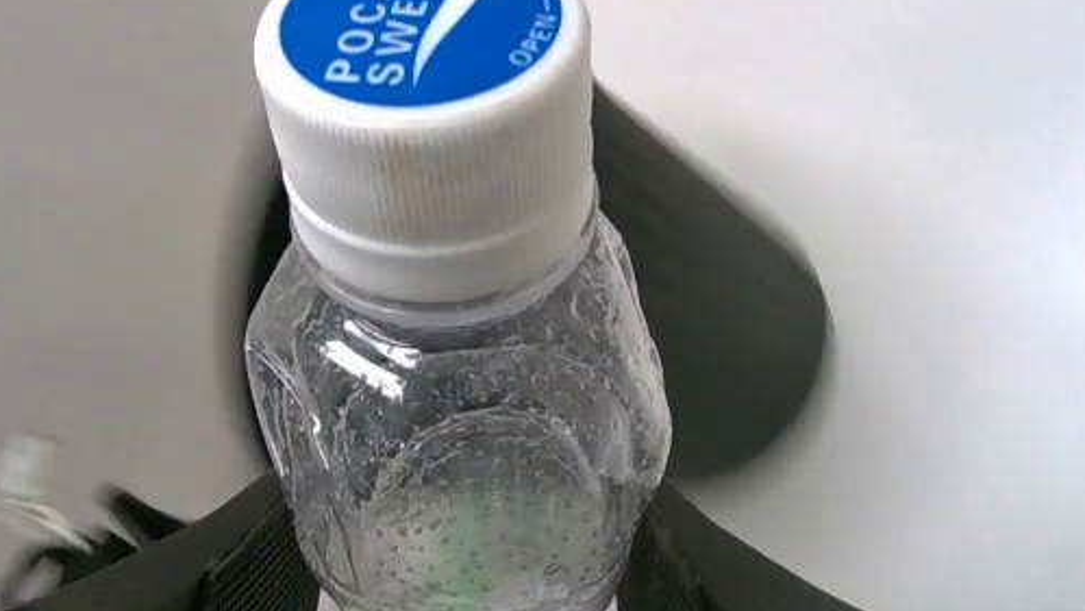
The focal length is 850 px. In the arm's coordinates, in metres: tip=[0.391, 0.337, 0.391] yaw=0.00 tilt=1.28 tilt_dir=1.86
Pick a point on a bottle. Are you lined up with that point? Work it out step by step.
Bottle: pixel (457, 381)
Going straight down, the gripper lands at: (1041, 559)
Gap right in the image ~ 0.049 m (measured in the arm's xy plane; from this camera angle, the point appears left of the landing spot)
Gap up in the image ~ -0.004 m
Image right, in the arm's axes = (cos(yaw), sin(yaw)) = (cos(0.00), sin(0.00)) = (1.000, 0.000)
Image up, in the arm's axes = (-sin(yaw), cos(yaw)) = (0.000, 1.000)
Move = gap right * image right + gap up * image up = 0.049 * (1.000, 0.000) + (-0.004) * (0.000, 1.000) = (0.049, -0.004) m
Target = tip + move = (0.391, 0.337) + (0.049, -0.004) = (0.440, 0.333) m
Length of the move = sqrt(0.049**2 + (-0.004)**2) = 0.049 m
Lined up (within 0.02 m)? 0.049 >= 0.02, so no
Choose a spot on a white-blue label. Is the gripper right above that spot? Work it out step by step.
White-blue label: pixel (414, 22)
Going straight down, the gripper lands at: (1041, 559)
Gap right in the image ~ 0.060 m (measured in the arm's xy plane; from this camera angle, the point appears left of the landing spot)
Gap up in the image ~ 0.022 m
Image right, in the arm's axes = (cos(yaw), sin(yaw)) = (cos(0.00), sin(0.00)) = (1.000, 0.000)
Image up, in the arm's axes = (-sin(yaw), cos(yaw)) = (0.000, 1.000)
Move = gap right * image right + gap up * image up = 0.060 * (1.000, 0.000) + 0.022 * (0.000, 1.000) = (0.060, 0.022) m
Target = tip + move = (0.391, 0.337) + (0.060, 0.022) = (0.451, 0.359) m
Length of the move = sqrt(0.060**2 + 0.022**2) = 0.064 m
Lined up (within 0.02 m)? 0.064 >= 0.02, so no
